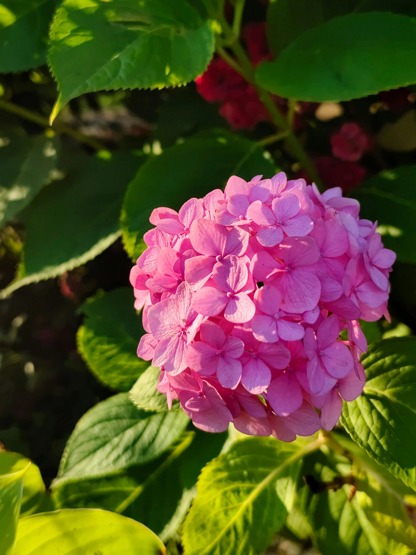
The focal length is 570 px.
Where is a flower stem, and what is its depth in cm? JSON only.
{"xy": [267, 100], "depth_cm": 36.9}
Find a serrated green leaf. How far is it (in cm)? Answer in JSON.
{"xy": [149, 484], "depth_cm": 36.7}
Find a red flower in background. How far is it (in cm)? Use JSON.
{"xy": [339, 172], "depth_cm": 41.1}
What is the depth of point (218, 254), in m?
0.250
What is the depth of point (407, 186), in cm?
35.8
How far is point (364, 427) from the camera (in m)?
0.289
